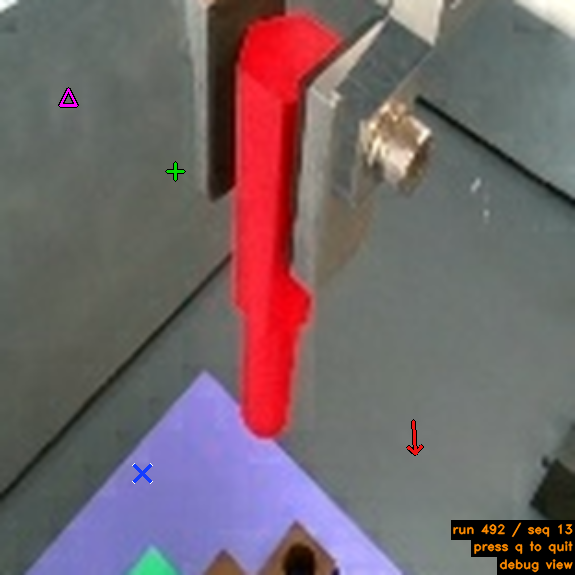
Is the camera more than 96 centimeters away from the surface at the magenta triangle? no
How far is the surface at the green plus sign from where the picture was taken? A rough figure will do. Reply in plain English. Looks like 52 centimeters.
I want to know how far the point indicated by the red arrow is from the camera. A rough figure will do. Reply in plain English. Depth: 47 centimeters.
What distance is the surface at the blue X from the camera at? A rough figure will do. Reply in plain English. 39 centimeters from the camera.
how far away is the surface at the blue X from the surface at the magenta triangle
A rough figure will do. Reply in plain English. Looks like 22 centimeters.
